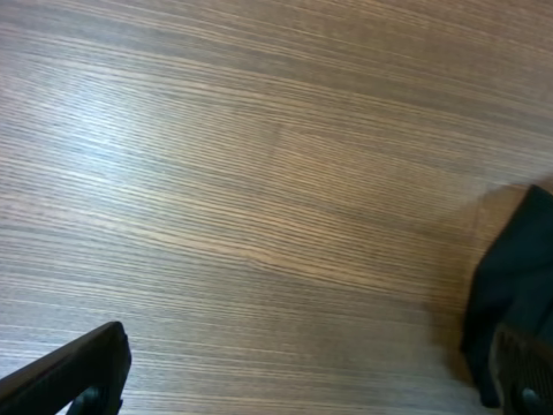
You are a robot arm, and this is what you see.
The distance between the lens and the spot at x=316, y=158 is 0.262 m.
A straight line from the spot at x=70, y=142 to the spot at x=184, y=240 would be 0.094 m long.
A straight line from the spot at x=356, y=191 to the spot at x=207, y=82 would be 0.126 m long.
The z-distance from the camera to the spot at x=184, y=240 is 0.257 m.
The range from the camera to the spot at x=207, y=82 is 0.254 m.
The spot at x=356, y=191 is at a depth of 0.265 m.
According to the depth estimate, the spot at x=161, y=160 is 0.254 m from the camera.
